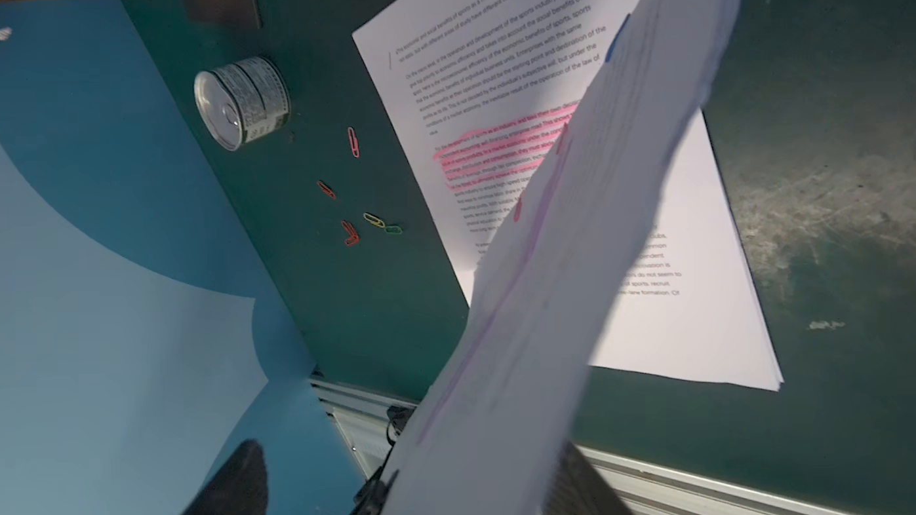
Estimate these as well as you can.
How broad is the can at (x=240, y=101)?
9.4 cm.
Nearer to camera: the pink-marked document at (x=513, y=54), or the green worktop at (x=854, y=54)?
The green worktop.
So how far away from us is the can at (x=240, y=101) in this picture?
41.9 cm.
